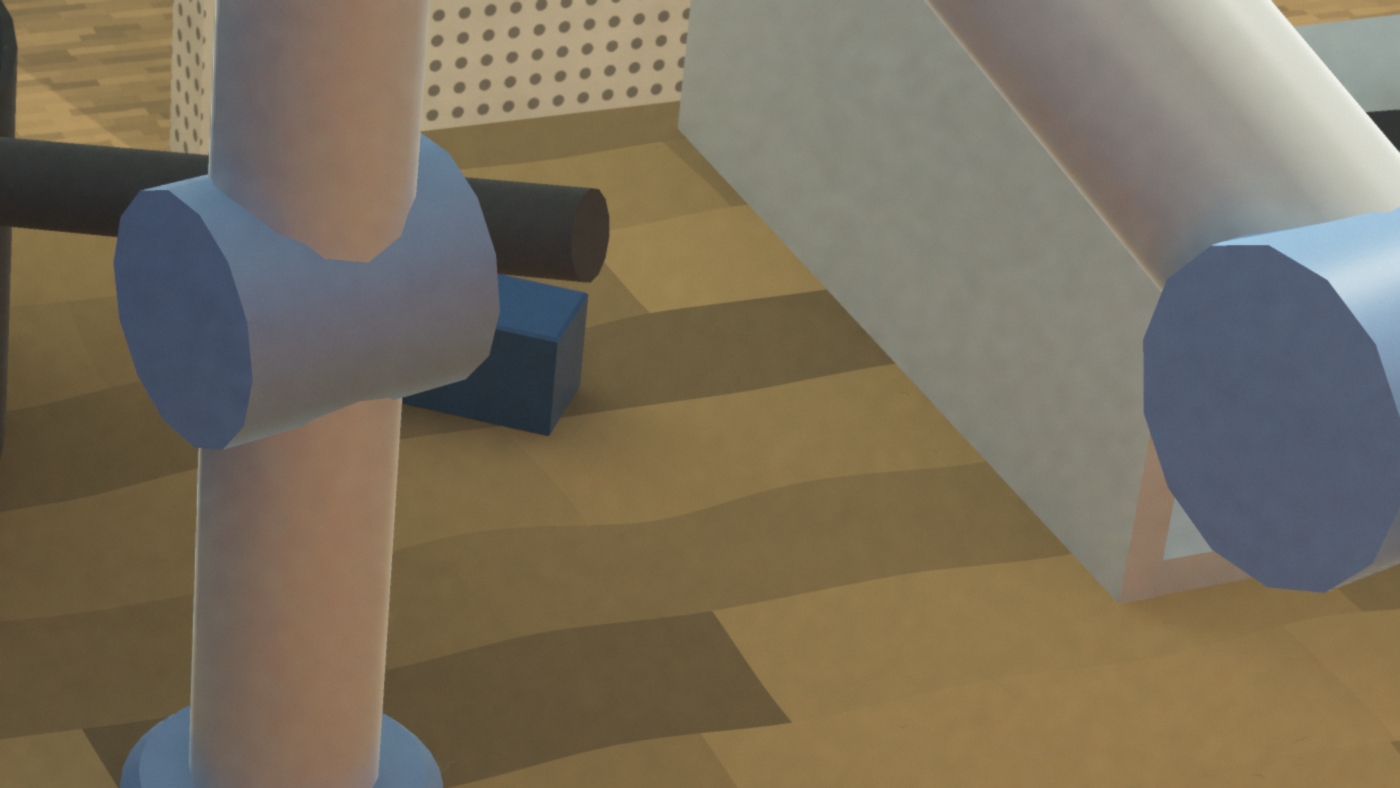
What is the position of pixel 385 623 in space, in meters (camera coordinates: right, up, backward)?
(-0.068, -0.050, -0.804)

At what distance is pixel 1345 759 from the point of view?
0.93 meters

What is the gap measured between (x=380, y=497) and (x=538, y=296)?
25.7 cm

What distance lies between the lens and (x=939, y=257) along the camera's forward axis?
1.05 metres

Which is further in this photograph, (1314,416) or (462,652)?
(462,652)

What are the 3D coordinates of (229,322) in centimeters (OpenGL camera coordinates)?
(-9.3, 1.4, -73.1)

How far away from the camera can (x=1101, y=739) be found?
0.93 metres

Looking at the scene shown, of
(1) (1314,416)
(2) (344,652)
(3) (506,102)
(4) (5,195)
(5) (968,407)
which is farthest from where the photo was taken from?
(3) (506,102)

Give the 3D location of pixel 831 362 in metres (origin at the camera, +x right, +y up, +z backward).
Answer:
(0.038, 0.009, -1.077)

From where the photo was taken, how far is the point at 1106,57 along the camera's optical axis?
57.1 centimetres

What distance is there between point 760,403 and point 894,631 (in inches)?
4.53

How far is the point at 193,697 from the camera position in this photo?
31.90 inches

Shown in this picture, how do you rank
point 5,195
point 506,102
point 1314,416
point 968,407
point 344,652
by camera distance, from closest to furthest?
point 1314,416 < point 344,652 < point 5,195 < point 968,407 < point 506,102

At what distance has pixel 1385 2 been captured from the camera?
2.90 meters

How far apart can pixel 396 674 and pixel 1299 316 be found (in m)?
0.42

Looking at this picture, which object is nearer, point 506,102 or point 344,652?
point 344,652

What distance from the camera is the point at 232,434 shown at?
0.74 meters

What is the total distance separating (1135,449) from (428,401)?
0.20 meters

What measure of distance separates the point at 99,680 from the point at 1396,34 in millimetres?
578

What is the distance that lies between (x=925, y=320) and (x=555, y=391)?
0.11m

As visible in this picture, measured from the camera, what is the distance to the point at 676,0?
2519 mm

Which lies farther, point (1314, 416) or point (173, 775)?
point (173, 775)

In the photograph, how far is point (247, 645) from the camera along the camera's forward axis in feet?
2.58
